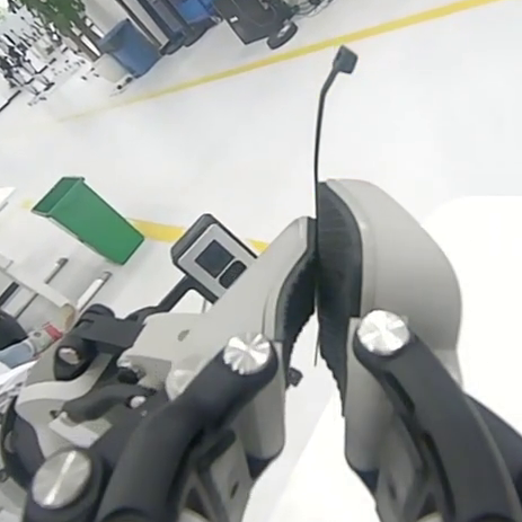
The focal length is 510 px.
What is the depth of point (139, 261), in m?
2.498
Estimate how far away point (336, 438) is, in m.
0.453
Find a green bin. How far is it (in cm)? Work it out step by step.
Pixel: (72, 203)
Edges: (51, 190), (138, 246)
Span in pixels = √((138 - 51)² + (246 - 190)²) = 103 px
Real span ≈ 48.4 cm
Distance from the camera = focal length × real span / span in pixels = 510 × 48.4 / 103 = 239.7 cm
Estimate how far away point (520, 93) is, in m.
1.759
